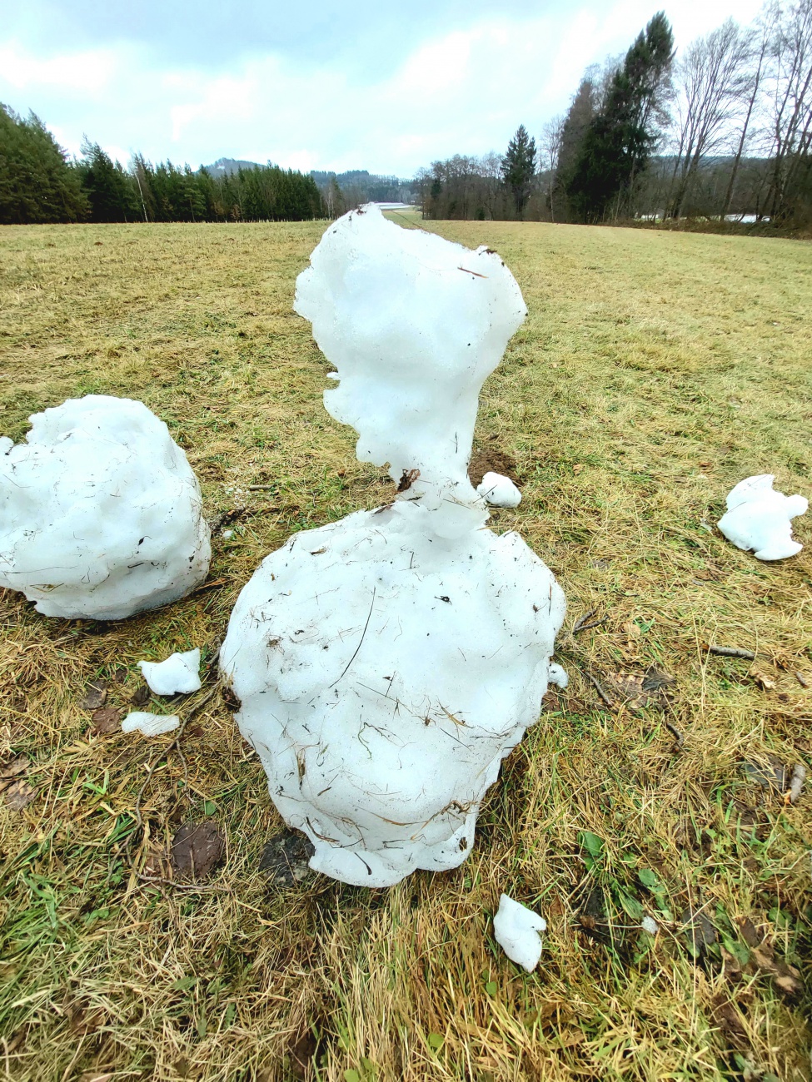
So how far is the snow sculpture at pixel <394, 581> from the small snow fragment at pixel <519, 933>, in inches? Answer: In the real scene, the snow sculpture at pixel <394, 581> and the small snow fragment at pixel <519, 933> are separated by 22.8 in, point to point.
So how far is pixel <715, 920> from pixel <684, 779>, in inches? Answer: In the real scene, pixel <715, 920> and pixel <684, 779> are separated by 9.0 in, point to point.
So how far is pixel <249, 851> from pixel <745, 893>, in inches? Answer: In the real scene, pixel <249, 851> and pixel <745, 893> are separated by 32.5 in, point to point.
How much distance separates the camera from pixel <684, 779>, in inches? Answer: Looking through the camera, pixel <684, 779> is about 43.2 in away.
i need the depth for pixel <715, 920>
(Unit: inches) Answer: The camera is separated from pixel <715, 920> by 36.9 in.
distance from camera to the small snow fragment at pixel <519, 933>, in inches? Answer: The range from the camera to the small snow fragment at pixel <519, 933> is 35.6 in.
